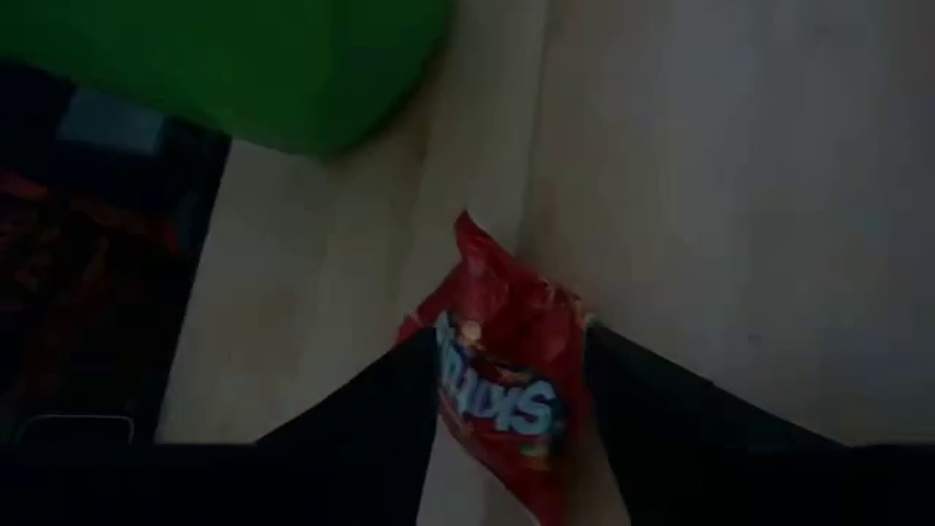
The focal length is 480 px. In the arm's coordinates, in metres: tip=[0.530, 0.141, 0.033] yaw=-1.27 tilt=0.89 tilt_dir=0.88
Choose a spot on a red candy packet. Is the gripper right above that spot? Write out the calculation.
Red candy packet: at (507, 319)
Going straight down, the gripper lands at: (549, 356)
Offset right in the picture ≈ -0.010 m
Offset up in the picture ≈ 0.011 m
Picture right, in the arm's axes = (cos(yaw), sin(yaw)) = (cos(-1.27), sin(-1.27)) = (0.296, -0.955)
Picture up, in the arm's axes = (-sin(yaw), cos(yaw)) = (0.955, 0.296)
Move = offset right * picture right + offset up * picture up = -0.010 * (0.296, -0.955) + 0.011 * (0.955, 0.296) = (0.008, 0.013) m
New position = tip + move = (0.530, 0.141) + (0.008, 0.013) = (0.538, 0.154) m
Distance to move = sqrt(0.008^2 + 0.013^2) = 0.015 m
Lined up (within 0.02 m)? 0.015 < 0.02, so yes
